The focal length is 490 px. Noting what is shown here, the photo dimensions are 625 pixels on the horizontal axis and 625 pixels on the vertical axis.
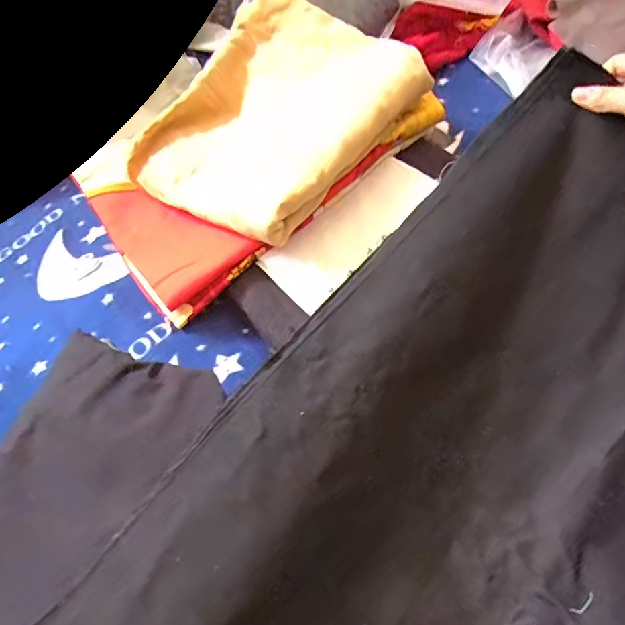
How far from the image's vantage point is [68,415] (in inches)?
14.11

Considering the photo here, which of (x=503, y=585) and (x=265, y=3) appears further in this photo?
(x=265, y=3)

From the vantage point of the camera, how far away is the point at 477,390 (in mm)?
360

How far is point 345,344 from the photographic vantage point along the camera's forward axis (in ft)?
1.16

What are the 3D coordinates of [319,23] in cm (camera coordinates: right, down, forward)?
(0.9, -33.1, 57.0)

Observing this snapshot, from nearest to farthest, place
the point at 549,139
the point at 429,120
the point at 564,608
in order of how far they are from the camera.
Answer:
the point at 564,608, the point at 549,139, the point at 429,120

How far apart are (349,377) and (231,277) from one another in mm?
203

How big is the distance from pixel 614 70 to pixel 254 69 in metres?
0.37

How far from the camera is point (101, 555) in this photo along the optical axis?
312mm

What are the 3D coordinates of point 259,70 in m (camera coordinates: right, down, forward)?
(-0.060, -0.278, 0.574)

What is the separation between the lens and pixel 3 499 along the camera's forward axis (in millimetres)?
349

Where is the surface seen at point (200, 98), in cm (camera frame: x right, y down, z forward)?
(-12.3, -23.5, 55.0)

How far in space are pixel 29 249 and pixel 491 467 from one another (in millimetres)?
578

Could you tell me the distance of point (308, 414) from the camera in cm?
32.7

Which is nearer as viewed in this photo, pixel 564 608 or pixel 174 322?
pixel 564 608

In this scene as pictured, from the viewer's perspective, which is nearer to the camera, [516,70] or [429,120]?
[429,120]

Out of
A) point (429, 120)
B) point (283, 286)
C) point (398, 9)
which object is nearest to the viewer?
point (283, 286)

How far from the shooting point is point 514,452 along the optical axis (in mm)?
346

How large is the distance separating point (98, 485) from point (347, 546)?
17.3cm

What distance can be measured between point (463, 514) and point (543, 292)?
191mm

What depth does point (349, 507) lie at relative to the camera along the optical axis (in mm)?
317

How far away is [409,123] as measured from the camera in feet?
1.72

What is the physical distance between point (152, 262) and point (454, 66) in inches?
19.21
